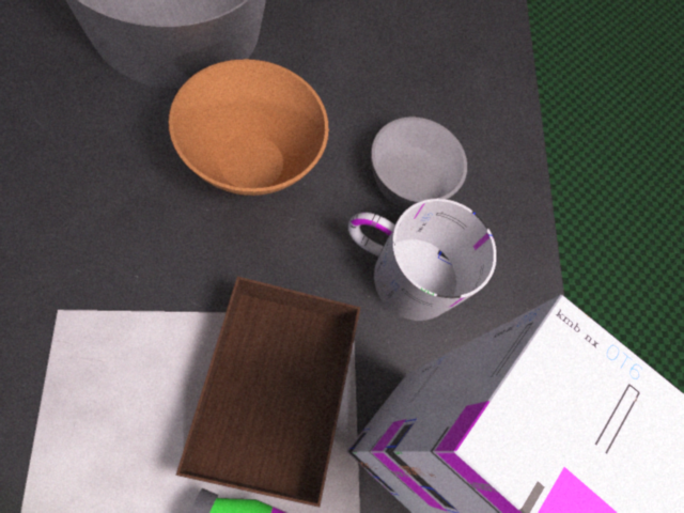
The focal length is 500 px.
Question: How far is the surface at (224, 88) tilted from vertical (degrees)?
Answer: 26

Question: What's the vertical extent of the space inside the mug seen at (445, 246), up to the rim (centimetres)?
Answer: 7.8

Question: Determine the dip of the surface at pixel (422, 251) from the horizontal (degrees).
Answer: 0

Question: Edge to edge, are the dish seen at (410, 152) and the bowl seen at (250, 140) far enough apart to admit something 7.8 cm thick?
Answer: No.

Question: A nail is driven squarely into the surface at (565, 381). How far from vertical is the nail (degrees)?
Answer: 0

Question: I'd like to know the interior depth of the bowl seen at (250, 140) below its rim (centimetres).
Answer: 6.5

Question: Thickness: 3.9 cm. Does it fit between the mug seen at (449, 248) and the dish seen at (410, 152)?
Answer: No.

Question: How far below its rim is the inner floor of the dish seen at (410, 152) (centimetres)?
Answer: 3.1

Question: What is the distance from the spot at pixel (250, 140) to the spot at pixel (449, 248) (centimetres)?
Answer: 22.3

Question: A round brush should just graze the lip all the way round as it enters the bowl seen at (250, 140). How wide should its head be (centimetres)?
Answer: 13.0

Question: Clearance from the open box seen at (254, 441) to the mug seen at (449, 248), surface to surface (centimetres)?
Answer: 3.3

